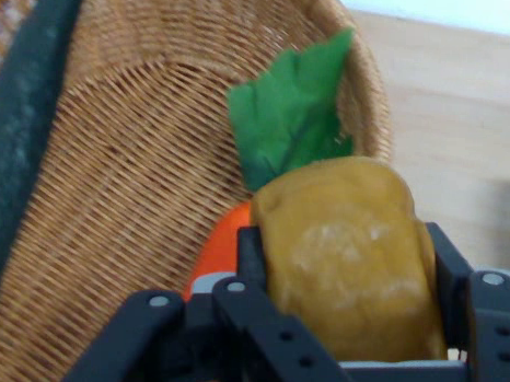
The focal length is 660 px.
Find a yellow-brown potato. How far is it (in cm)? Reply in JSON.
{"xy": [346, 242], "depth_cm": 16.2}
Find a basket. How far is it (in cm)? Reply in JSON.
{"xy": [193, 4], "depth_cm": 39.4}
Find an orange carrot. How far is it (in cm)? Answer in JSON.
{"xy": [217, 256], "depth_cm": 31.6}
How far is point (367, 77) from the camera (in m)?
0.302
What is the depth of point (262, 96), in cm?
31.4
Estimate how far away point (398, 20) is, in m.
0.406
